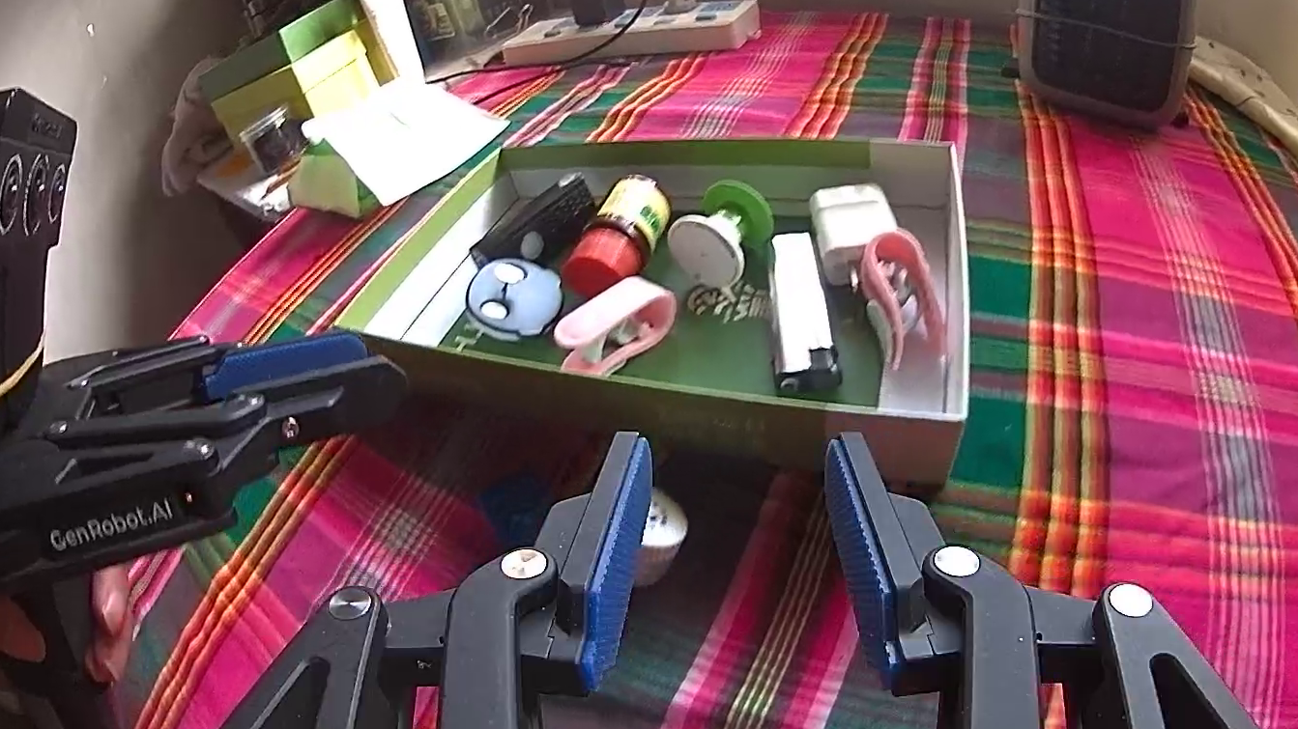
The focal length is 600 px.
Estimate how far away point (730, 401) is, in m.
0.162
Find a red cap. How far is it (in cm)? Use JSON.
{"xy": [604, 256], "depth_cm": 23.0}
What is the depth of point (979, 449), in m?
0.175
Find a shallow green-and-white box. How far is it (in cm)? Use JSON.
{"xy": [701, 391], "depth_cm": 16.4}
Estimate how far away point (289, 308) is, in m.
0.296
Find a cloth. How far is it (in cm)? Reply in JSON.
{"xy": [1196, 417], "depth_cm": 16.3}
